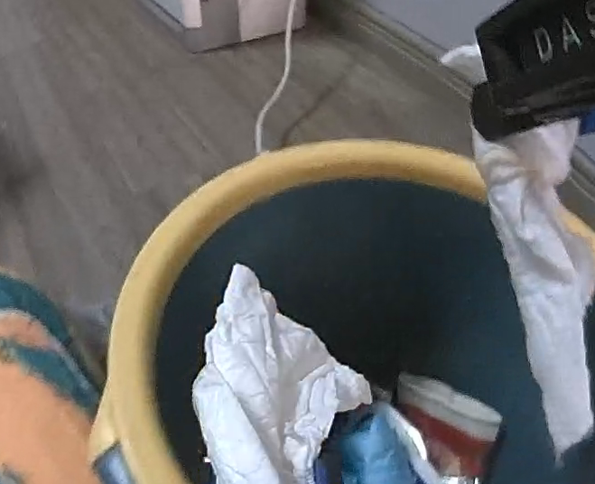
Question: What distance separates pixel [433, 428] from the camera, in m?
Answer: 0.372 m

Question: Locate a yellow waste bin and estimate the distance from the camera (m).
Answer: [150, 257], 0.239 m

Question: Give a pixel on a crumpled white tissue, and its distance along the optical axis in m.
Answer: [271, 432], 0.122 m

Question: Along the viewing direction, how far away is the red-white cup, in m?
Answer: 0.369 m

Question: How far does the camera sit from pixel [433, 252], in m?
Answer: 0.339 m

